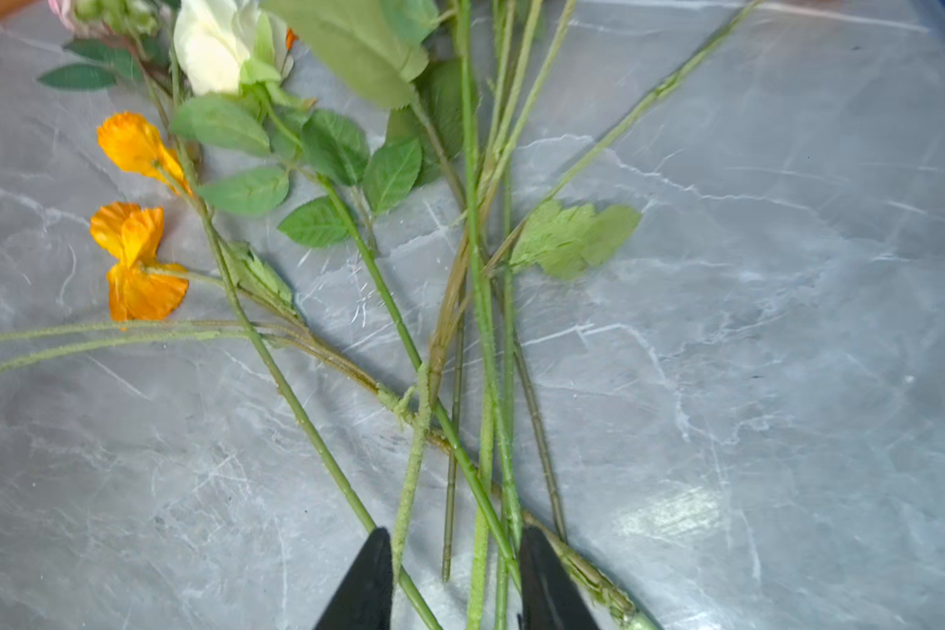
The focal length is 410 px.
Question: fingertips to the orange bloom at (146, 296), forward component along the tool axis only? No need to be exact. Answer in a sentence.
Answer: Moving straight along its axis, the tool tip reaches the level of the orange bloom at (146, 296) after 18 centimetres.

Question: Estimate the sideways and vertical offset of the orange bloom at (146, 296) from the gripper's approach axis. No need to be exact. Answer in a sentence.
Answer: The sideways and vertical offset from the gripper's axis to the orange bloom at (146, 296) is 19 centimetres left and 2 centimetres down.

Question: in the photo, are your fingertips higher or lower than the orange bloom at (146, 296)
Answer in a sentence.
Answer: The fingertips are lower in the photo.

